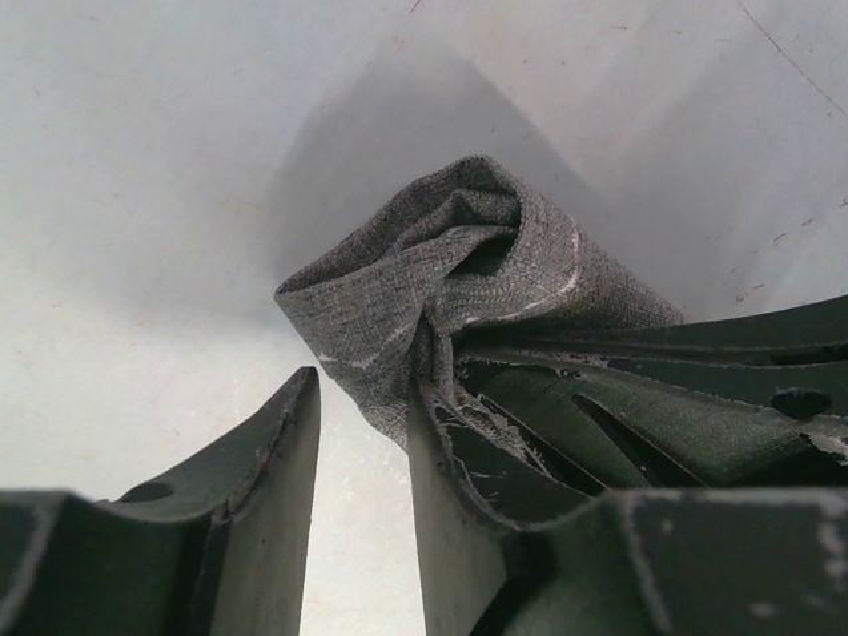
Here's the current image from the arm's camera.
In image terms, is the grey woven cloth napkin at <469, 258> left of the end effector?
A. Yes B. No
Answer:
B
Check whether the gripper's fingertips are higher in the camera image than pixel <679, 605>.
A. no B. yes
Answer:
B
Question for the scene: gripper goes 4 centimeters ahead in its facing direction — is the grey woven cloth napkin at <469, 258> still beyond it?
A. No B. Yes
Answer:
A
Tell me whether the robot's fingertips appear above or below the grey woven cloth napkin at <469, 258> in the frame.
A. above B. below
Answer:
B
